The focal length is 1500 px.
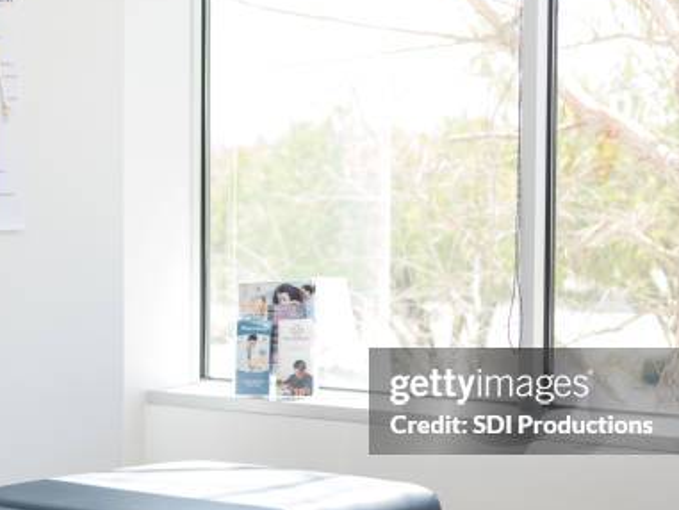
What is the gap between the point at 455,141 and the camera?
13.0ft

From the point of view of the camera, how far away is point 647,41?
3.59 metres

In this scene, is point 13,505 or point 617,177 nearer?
point 13,505

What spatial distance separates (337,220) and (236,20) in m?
0.68

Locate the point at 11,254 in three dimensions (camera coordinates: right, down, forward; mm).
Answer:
(-847, -3, 3849)

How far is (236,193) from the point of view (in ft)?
14.4

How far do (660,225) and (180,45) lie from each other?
5.04 feet

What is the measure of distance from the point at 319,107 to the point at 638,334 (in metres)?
1.13

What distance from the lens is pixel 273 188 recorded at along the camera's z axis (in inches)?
170

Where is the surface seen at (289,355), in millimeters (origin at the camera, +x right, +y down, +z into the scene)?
(-135, 272, 4061)

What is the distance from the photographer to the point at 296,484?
3.24 meters

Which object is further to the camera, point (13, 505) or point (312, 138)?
point (312, 138)

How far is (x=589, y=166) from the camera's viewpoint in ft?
12.1

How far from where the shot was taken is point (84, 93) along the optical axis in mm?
4043

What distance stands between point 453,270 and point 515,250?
21 centimetres

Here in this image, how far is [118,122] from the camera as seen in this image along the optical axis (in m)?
4.15

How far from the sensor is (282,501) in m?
3.02

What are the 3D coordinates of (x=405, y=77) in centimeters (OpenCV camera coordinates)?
(18, -48, 406)

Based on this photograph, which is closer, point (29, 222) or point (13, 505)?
point (13, 505)

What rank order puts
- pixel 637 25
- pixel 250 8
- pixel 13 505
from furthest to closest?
pixel 250 8, pixel 637 25, pixel 13 505

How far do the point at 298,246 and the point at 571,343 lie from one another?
0.91 metres

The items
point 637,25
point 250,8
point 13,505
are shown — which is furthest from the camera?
point 250,8

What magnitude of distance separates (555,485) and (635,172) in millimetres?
772
